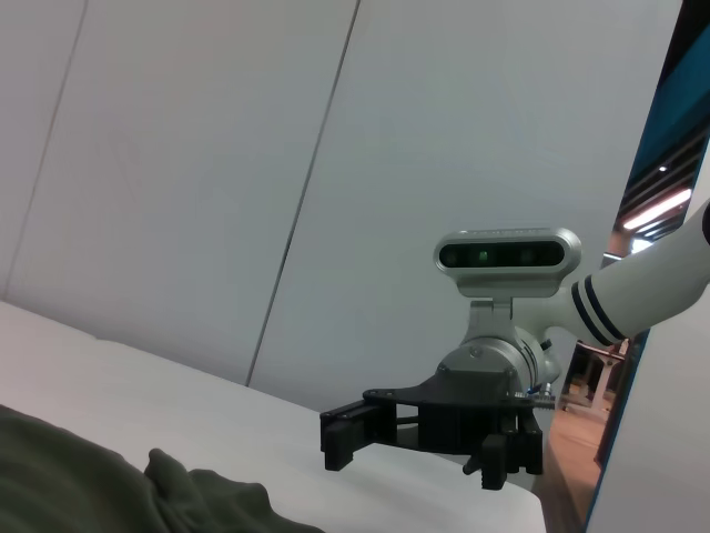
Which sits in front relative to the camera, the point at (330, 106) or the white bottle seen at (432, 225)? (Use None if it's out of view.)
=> None
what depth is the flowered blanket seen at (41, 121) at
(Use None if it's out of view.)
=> None
Compare the depth of the point at (656, 459) and the point at (523, 221). Which is farther?
=> The point at (656, 459)
Between the shirt seen at (111, 495) and the point at (521, 473), what's closest to the camera? (Use None if it's out of view.)
=> The shirt seen at (111, 495)
